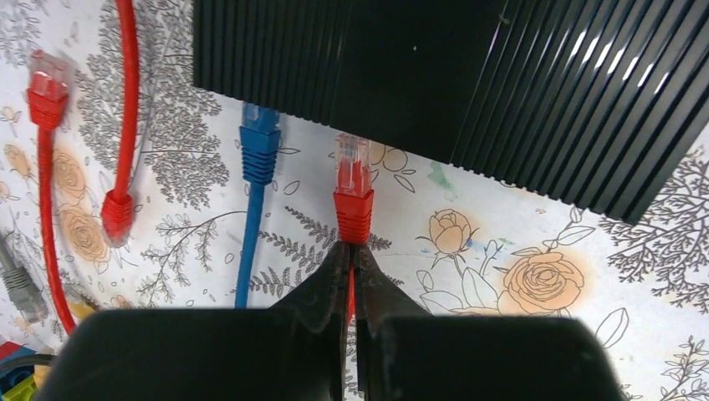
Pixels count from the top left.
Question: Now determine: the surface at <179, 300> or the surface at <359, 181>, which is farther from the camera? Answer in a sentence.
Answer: The surface at <179, 300> is more distant.

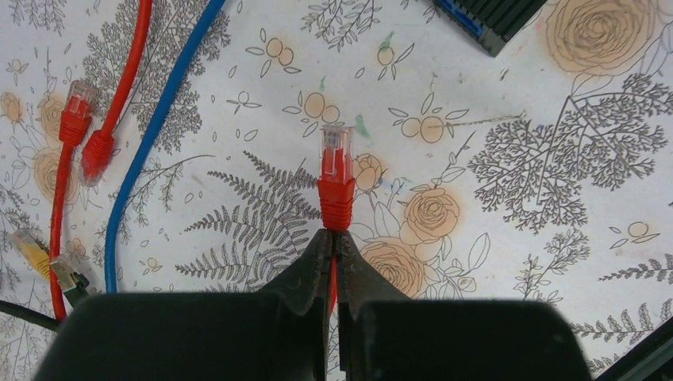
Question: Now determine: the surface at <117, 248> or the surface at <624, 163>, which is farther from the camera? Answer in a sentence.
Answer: The surface at <117, 248> is more distant.

